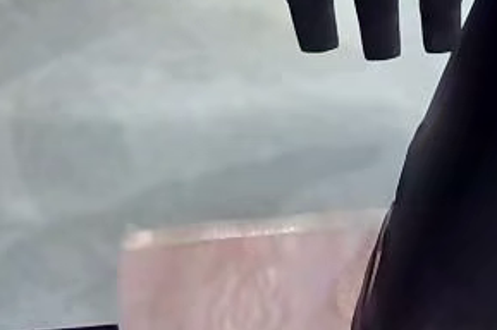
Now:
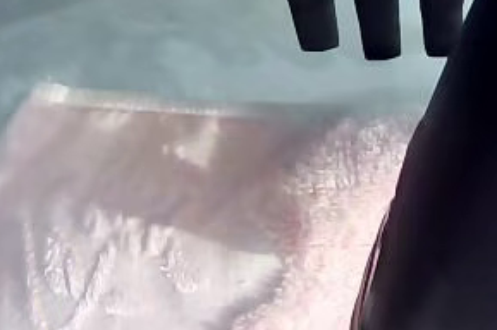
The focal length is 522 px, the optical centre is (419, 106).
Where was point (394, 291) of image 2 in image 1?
on the gripper
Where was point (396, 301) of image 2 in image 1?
on the gripper
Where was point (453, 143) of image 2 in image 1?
on the gripper
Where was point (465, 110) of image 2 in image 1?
on the gripper
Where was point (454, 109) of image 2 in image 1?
on the gripper
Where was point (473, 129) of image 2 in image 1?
on the gripper
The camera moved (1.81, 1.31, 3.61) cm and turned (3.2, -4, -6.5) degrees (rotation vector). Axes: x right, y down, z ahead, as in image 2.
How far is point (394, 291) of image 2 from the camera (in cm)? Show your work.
Match in image 1: it moves with the camera, so can't triangulate
Depth ≈ 6.7 cm
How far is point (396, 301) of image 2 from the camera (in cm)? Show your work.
Match in image 1: it moves with the camera, so can't triangulate
Depth ≈ 6.7 cm
